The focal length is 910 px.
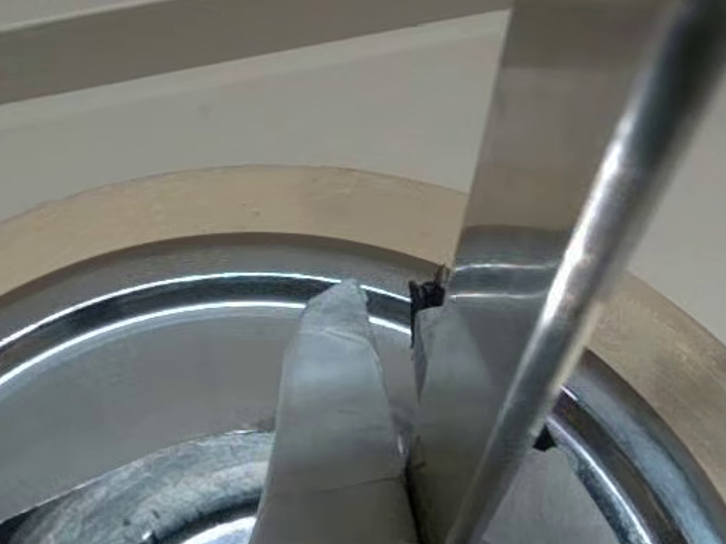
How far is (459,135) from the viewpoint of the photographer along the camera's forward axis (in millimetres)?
284

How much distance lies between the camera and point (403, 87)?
0.952 feet

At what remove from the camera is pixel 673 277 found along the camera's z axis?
265mm

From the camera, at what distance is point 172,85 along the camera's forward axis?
0.935 ft

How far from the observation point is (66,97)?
28.2cm

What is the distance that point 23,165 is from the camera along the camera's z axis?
270mm

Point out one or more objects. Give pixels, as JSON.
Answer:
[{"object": "slanted flat ladle handle", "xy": [546, 169]}]

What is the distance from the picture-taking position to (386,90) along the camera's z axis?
289mm
